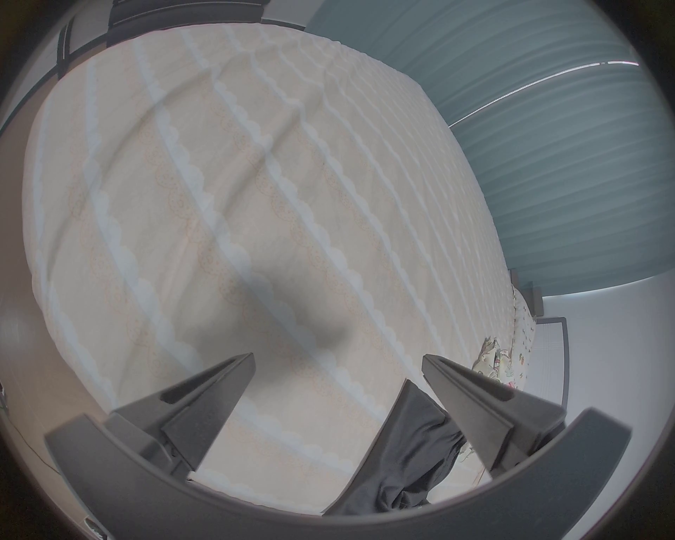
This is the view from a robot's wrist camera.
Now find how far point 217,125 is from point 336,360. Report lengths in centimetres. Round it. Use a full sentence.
The direct distance between point 336,360 and point 217,125 works out to 26 cm.
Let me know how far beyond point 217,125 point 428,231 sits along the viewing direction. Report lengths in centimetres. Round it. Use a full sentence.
Depth-wise, point 428,231 exceeds point 217,125 by 18 cm.
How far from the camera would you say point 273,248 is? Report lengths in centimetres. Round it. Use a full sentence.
The z-distance from the camera to point 273,248 is 15 cm.
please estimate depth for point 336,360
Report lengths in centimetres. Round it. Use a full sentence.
The estimated depth of point 336,360 from the camera is 16 cm.
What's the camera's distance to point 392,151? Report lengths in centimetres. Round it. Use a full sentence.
Point 392,151 appears at a camera distance of 29 cm.
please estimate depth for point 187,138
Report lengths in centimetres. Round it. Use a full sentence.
From the viewpoint of this photo, point 187,138 is 11 cm away.
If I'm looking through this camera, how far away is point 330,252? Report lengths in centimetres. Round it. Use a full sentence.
Point 330,252 is at a depth of 18 cm.
